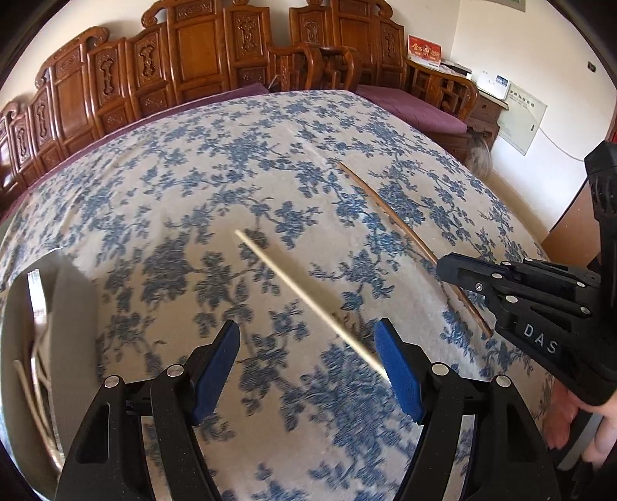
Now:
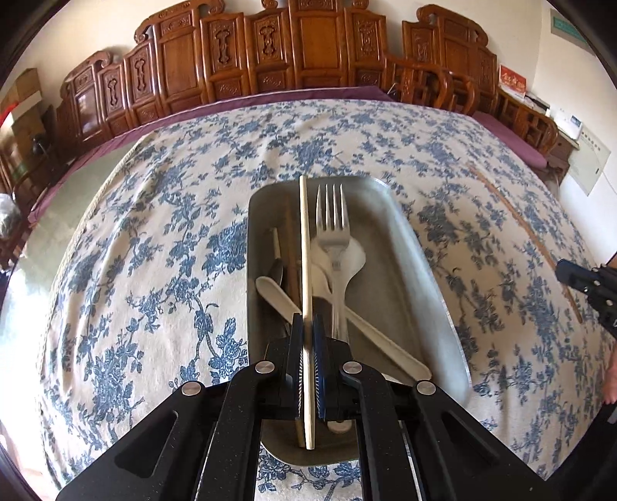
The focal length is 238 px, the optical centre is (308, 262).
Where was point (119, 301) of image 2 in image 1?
out of view
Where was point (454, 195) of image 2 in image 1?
[220, 209]
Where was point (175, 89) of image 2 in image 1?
[70, 129]
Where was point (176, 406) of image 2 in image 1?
on the gripper
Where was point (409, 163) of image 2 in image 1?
[183, 180]
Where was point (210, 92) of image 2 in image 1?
[99, 127]
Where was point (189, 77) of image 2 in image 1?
[80, 115]
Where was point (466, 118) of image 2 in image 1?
[338, 92]
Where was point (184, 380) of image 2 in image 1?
out of view
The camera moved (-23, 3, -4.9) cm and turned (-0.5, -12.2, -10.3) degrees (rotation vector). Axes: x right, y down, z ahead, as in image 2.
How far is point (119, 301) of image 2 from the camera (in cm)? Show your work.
Same point in image 1: out of view, so can't triangulate
Estimated depth ≈ 19.6 cm
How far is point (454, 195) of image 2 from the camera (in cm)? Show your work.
Same point in image 1: (220, 209)
Lens distortion: too large to triangulate
Estimated depth ≈ 27.6 cm
